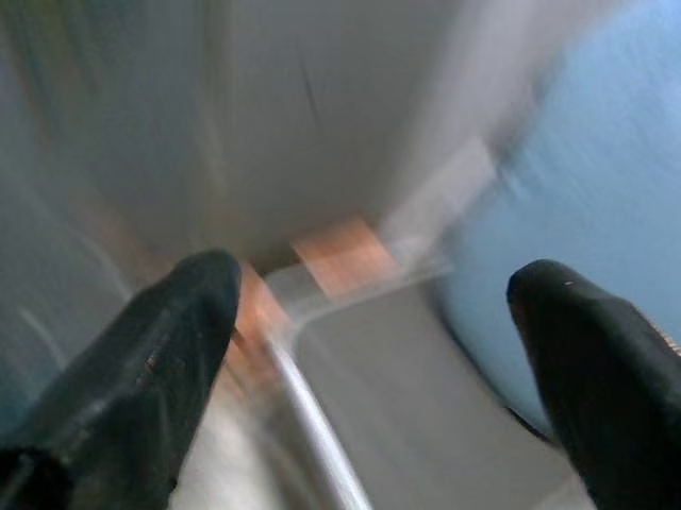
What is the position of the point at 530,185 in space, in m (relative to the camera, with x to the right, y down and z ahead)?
(0.219, -0.075, 0.489)

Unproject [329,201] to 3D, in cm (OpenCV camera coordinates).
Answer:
(-1.9, -9.4, 80.7)

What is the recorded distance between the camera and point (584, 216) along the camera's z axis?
0.445 metres

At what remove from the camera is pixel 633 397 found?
0.062 meters

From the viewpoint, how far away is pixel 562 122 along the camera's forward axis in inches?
18.51

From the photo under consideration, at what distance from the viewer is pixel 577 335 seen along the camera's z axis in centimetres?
7.5

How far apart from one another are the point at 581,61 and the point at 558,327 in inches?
19.87

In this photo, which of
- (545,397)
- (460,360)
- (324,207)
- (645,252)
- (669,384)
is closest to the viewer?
(669,384)

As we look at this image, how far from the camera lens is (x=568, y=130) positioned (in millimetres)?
464

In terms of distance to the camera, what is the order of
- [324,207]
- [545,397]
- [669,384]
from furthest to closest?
[324,207] → [545,397] → [669,384]

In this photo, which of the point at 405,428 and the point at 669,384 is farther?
the point at 405,428

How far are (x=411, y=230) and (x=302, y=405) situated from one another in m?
0.539

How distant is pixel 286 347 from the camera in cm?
53.0

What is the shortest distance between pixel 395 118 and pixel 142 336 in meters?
0.780

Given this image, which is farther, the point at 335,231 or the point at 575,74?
the point at 335,231

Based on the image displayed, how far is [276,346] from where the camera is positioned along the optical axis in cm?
53.1

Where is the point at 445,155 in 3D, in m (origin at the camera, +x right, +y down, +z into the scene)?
(0.206, -0.186, 0.833)

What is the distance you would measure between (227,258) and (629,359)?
7.8 cm

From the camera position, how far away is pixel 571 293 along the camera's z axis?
3.13 inches

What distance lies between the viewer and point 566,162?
46.2 cm

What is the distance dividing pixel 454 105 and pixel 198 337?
0.823 m

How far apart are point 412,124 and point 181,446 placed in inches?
31.83

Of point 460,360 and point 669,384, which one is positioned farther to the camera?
point 460,360
